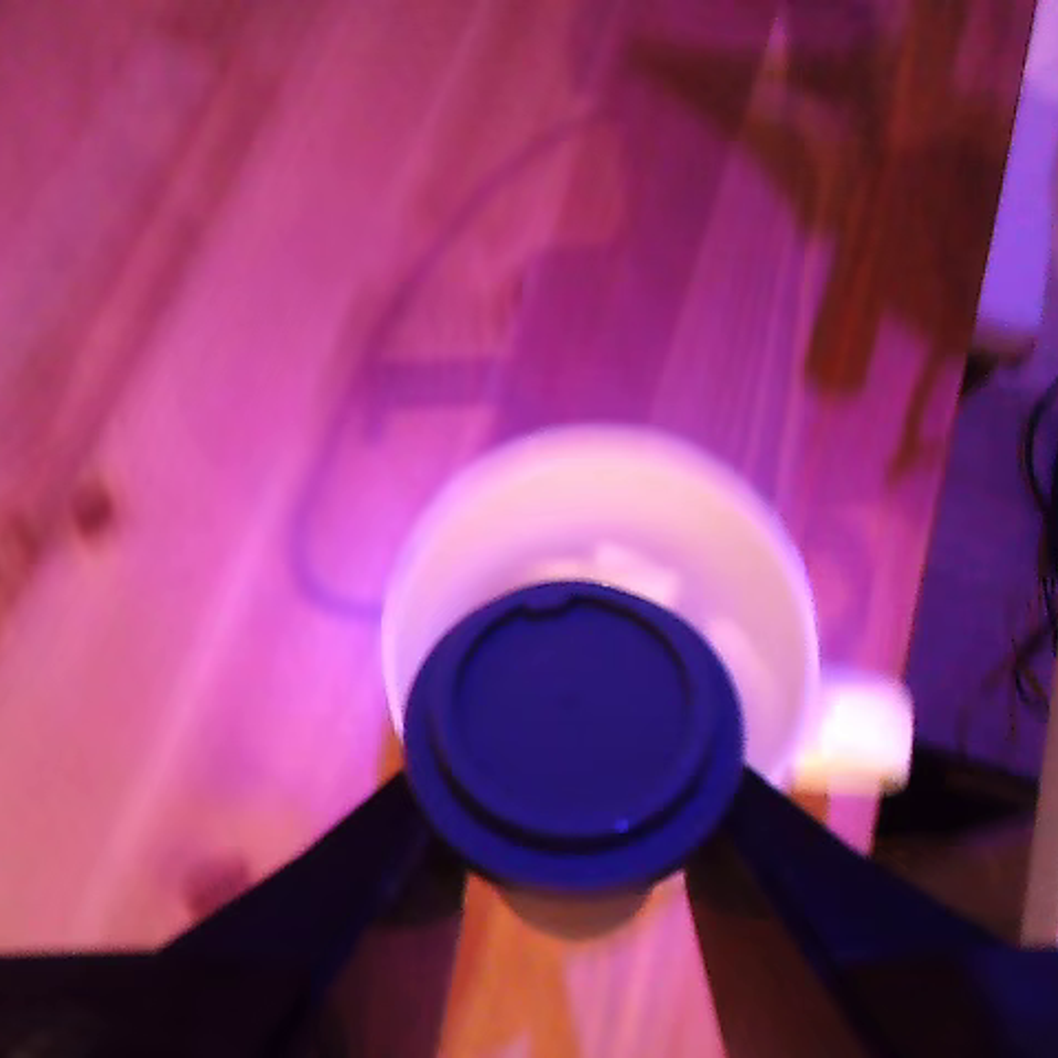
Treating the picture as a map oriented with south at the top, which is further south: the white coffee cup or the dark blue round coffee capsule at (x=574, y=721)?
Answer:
The white coffee cup
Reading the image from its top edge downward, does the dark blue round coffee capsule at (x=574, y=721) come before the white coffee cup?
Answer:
No
